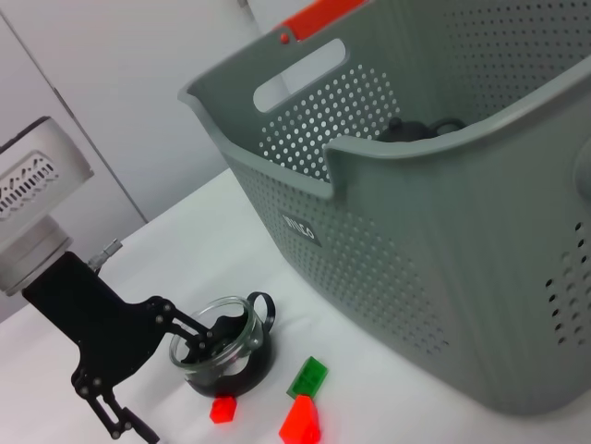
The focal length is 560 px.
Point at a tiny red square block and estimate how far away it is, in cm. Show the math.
Location: (223, 409)
Endpoints: (223, 396), (223, 423)
Size in pixels = 423 - 396 = 27 px
True size: about 2.0 cm
Depth = focal length * true size / size in pixels = 560 * 2.0 / 27 = 41.5 cm
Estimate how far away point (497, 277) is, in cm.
25.3
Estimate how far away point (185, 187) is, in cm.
89.2
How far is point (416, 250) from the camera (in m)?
0.269
